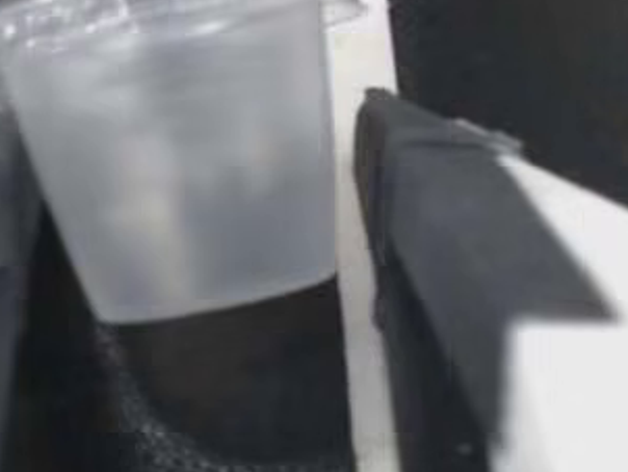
Need depth of the spot at (529, 181) from the camera. A rough figure will do. 10 cm.
The spot at (527, 252) or the spot at (400, 50), which one's closer? The spot at (527, 252).
Guess how far the spot at (175, 335) is from the lens. A rough figure will do. 15 cm.
How far into the scene is the spot at (285, 414), counting from the camera? A rough figure will do. 15 cm.
Between the spot at (308, 339) and the spot at (564, 198), which is further from where the shot was taken? The spot at (308, 339).
Estimate the distance that separates the spot at (527, 252) and the spot at (564, 198). A rough figure will do. 1 cm.
Now find how far the spot at (529, 181) is from the spot at (175, 335). A rough figure will do. 7 cm.
